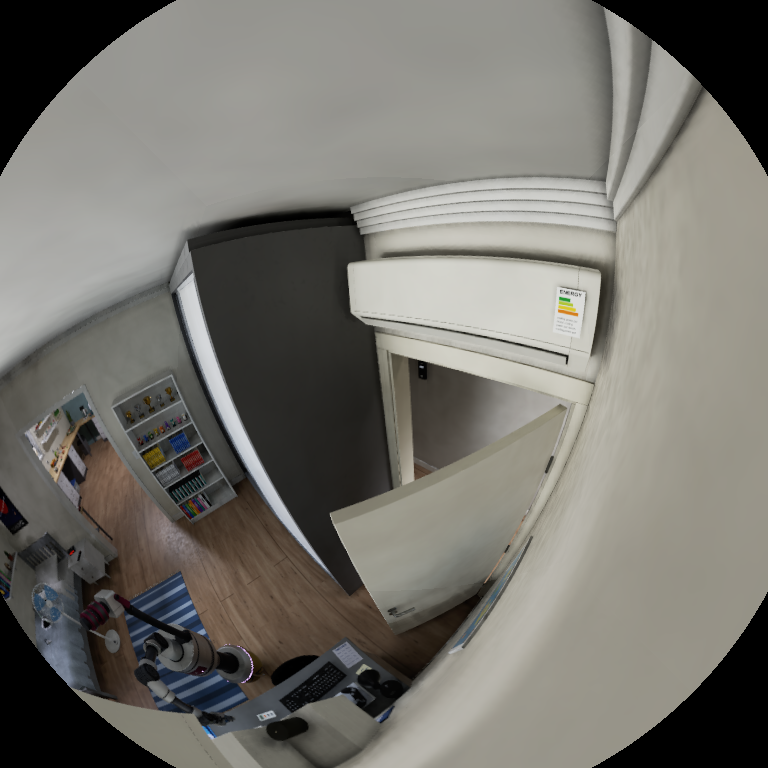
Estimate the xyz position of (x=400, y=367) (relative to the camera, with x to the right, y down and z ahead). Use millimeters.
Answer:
(83, -83, 1323)

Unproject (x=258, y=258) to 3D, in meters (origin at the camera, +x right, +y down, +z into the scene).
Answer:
(-0.418, -0.418, 0.740)

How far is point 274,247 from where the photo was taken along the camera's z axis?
30.22 inches

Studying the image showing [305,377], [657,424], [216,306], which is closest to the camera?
[657,424]

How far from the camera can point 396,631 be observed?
1381 millimetres

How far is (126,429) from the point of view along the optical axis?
69.27 inches

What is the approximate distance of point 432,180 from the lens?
603 mm

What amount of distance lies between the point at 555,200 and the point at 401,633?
2.785 m

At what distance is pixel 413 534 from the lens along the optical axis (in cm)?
64.4

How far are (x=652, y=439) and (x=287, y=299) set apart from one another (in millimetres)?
992

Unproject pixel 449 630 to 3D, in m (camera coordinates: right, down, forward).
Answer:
(0.547, 2.059, 1.464)

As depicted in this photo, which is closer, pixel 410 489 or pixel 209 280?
pixel 410 489

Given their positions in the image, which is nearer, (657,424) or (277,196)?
(657,424)

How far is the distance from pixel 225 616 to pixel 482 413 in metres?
3.266

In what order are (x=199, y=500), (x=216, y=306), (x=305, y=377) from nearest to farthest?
(x=216, y=306), (x=305, y=377), (x=199, y=500)

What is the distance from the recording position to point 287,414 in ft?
3.288

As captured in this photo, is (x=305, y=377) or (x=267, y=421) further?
(x=305, y=377)

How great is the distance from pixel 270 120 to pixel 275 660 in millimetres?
2995

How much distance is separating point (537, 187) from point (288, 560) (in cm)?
323.1

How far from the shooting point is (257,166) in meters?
0.332

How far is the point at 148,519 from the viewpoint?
2.397 metres

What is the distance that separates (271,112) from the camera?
0.175 m

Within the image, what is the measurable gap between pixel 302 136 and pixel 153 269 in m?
1.370
